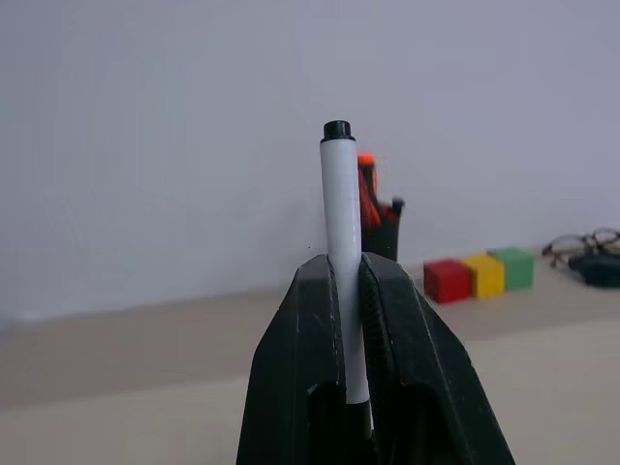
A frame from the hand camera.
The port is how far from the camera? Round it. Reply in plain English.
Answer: I can't find the port in this picture.
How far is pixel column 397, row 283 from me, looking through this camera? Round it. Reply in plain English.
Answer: Close to 8 cm.
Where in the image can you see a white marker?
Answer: column 341, row 252
